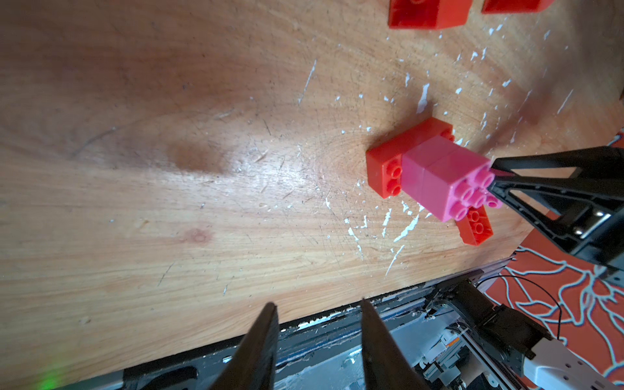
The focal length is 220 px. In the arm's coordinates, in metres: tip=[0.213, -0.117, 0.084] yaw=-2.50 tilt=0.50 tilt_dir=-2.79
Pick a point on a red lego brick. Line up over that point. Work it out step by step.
Red lego brick: pixel (412, 14)
Where the gripper would land: (267, 215)
Offset right in the image ≈ 0.079 m
Offset up in the image ≈ 0.101 m
Image right, in the arm's axes = (cos(yaw), sin(yaw)) = (cos(-2.50), sin(-2.50)) = (-0.801, -0.598)
Image up, in the arm's axes = (-sin(yaw), cos(yaw)) = (0.598, -0.801)
Move = offset right × image right + offset up × image up = 0.079 × (-0.801, -0.598) + 0.101 × (0.598, -0.801) = (-0.003, -0.128) m
Goal = tip + move = (0.213, -0.117) + (-0.003, -0.128) = (0.210, -0.245) m
Distance to move = √((-0.003)² + (-0.128)²) = 0.128 m
Lined up before the move (within 0.02 m)? 0.128 ≥ 0.02, so no
